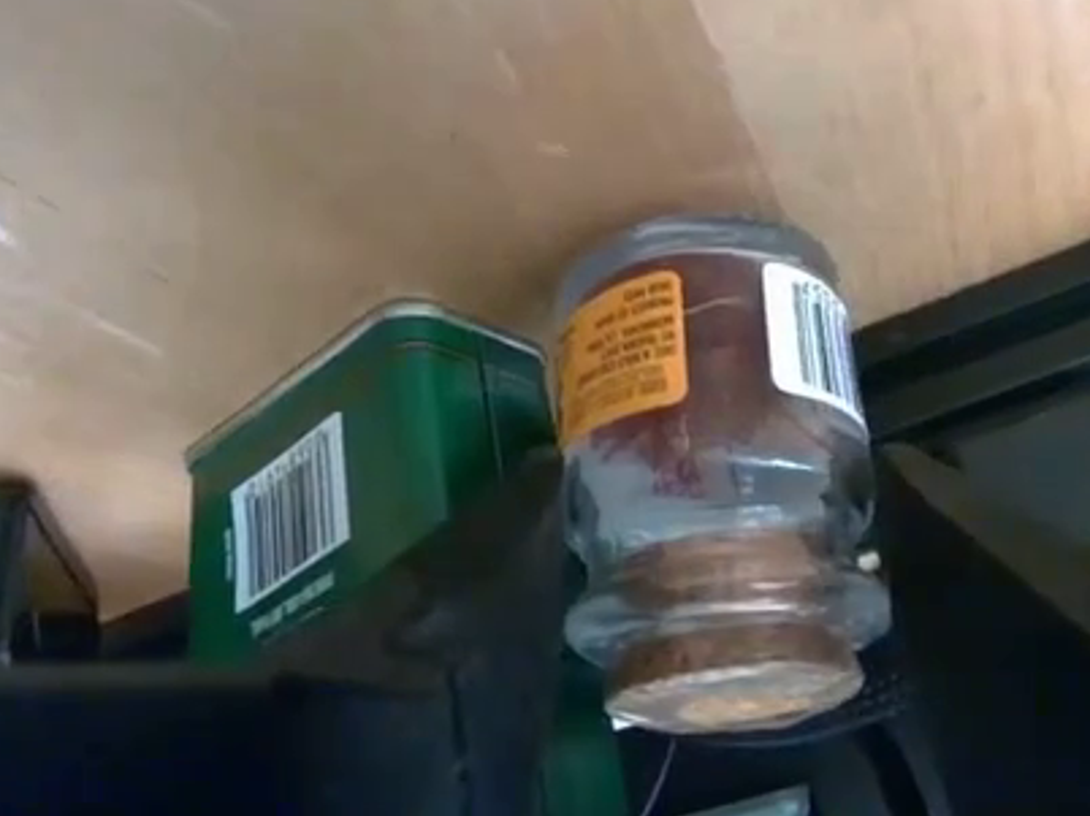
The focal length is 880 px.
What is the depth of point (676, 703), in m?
0.09
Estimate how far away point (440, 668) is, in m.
0.06
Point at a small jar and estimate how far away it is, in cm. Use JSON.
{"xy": [728, 616], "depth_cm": 8.7}
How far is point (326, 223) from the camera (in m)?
0.11
